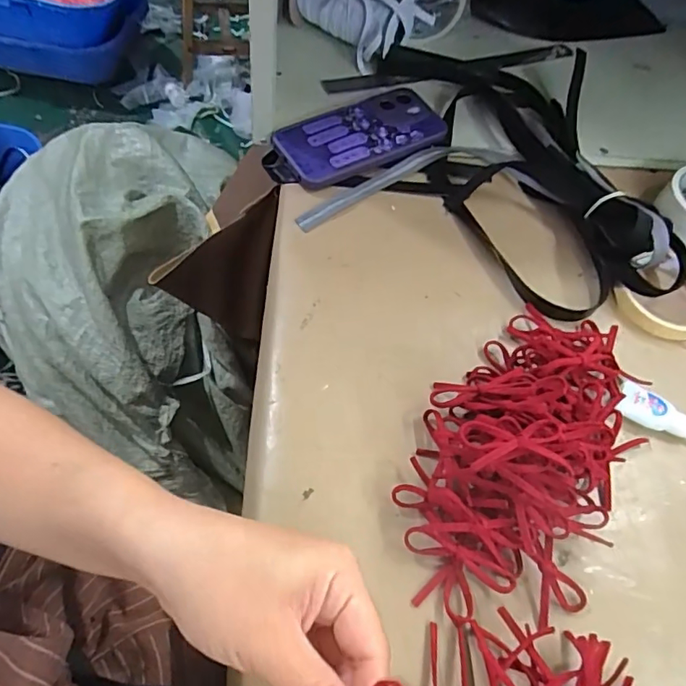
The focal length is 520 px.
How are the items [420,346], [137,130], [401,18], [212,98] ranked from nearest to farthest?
[420,346] < [401,18] < [137,130] < [212,98]

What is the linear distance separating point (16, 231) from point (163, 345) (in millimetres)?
298

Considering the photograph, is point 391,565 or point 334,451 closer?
point 391,565

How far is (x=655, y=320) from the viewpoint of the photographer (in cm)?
46.0

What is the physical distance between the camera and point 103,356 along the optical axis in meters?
0.724

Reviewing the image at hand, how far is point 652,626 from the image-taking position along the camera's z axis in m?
0.328

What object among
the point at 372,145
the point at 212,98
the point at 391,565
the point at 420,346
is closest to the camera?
the point at 391,565

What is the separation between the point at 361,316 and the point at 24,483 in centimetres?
27.4

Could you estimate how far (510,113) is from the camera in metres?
0.587

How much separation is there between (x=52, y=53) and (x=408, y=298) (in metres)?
1.443

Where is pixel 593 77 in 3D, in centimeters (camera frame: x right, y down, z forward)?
(30.7, -32.4, 68.4)

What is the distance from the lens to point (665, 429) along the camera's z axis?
0.398m

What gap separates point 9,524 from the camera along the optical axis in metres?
0.243

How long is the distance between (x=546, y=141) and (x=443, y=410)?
12.22 inches

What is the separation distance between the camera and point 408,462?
371mm

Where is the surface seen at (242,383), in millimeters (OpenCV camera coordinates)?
(-161, 68, 820)

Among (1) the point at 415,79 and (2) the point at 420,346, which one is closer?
(2) the point at 420,346

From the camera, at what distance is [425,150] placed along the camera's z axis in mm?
529

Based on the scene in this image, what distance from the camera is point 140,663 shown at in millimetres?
331

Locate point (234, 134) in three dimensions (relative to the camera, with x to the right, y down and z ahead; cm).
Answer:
(-33.2, -61.9, 160.3)

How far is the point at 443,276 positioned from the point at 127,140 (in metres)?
0.603

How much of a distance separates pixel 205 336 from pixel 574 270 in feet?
1.727

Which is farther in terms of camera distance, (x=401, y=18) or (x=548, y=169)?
(x=401, y=18)
